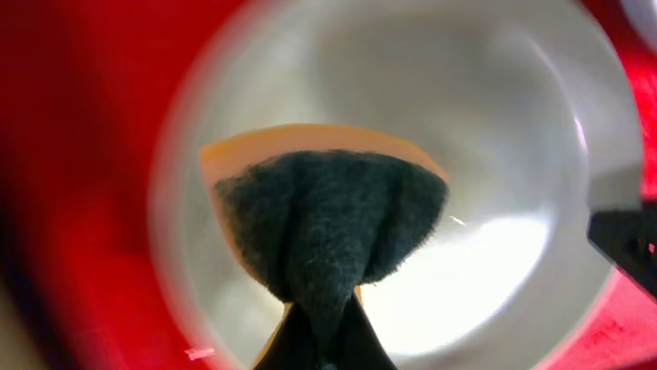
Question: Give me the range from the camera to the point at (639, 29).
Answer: The point at (639, 29) is at a depth of 14.0cm.

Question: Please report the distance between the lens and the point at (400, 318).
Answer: The point at (400, 318) appears at a camera distance of 15.5cm.

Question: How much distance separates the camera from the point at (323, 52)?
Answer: The depth of the point at (323, 52) is 12.4cm.

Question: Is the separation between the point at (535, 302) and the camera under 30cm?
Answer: Yes.

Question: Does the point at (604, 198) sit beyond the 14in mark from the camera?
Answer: No.

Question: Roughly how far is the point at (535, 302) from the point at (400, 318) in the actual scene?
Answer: Straight-line distance, the point at (535, 302) to the point at (400, 318): 7.1cm.

